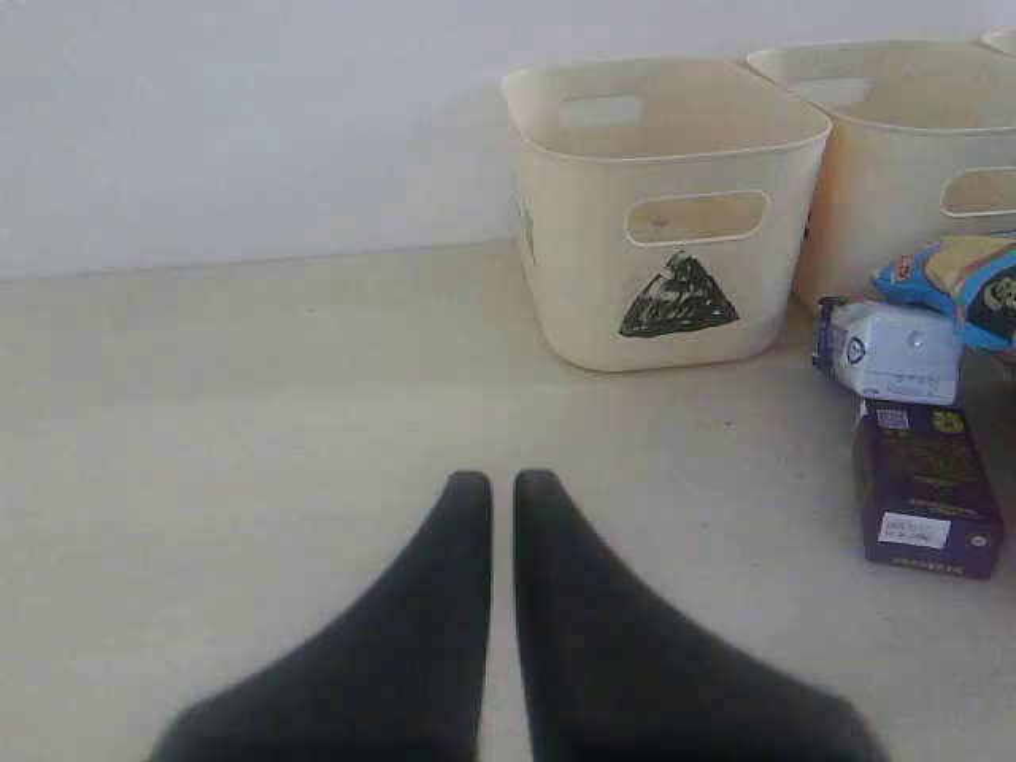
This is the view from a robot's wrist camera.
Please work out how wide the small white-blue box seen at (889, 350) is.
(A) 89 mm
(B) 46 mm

(B)

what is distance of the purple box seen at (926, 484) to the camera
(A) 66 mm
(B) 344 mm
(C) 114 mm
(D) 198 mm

(B)

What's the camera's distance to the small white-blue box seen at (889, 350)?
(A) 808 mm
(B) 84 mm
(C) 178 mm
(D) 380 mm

(D)

